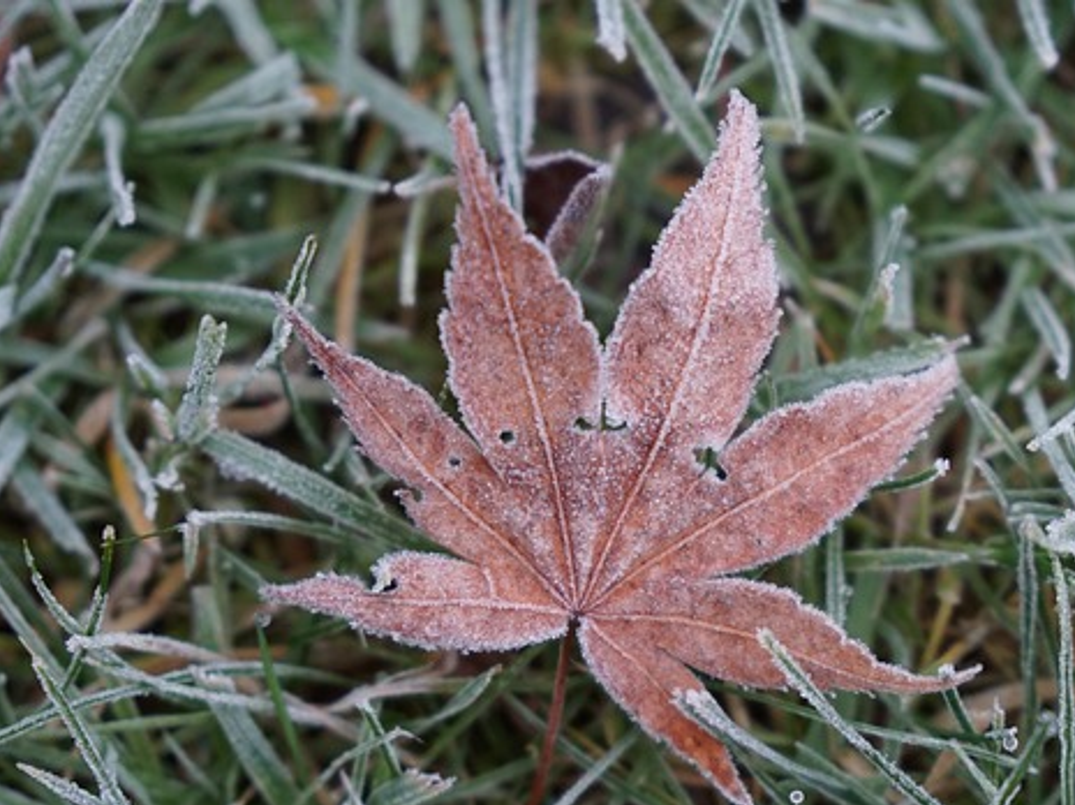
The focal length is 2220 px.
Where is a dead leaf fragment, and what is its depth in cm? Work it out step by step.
Location: (620, 463)
Opposite edges: (287, 311), (960, 678)
Span in the image = √((960 - 287)² + (678 - 311)²) = 767 px
True span ≈ 7.0 cm
Distance from the camera = focal length · true span / span in the image = 2220 · 7.0 / 767 = 20.3 cm
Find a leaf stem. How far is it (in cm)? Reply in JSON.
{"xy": [551, 725], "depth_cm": 21.6}
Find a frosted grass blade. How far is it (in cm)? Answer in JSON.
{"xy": [914, 789], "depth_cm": 20.3}
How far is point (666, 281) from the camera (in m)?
0.203
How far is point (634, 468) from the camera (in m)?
0.204
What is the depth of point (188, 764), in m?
0.225
